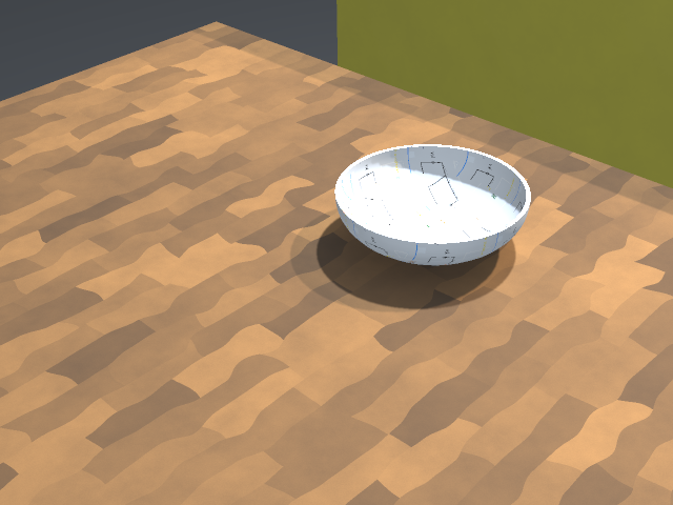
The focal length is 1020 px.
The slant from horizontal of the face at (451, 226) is 0 deg.
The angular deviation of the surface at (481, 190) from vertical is 47 deg.
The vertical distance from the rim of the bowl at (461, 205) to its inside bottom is 4.7 cm.
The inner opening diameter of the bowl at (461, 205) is 17.6 cm.
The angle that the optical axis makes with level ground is 34 deg.
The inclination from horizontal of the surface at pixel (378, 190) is 42 deg.
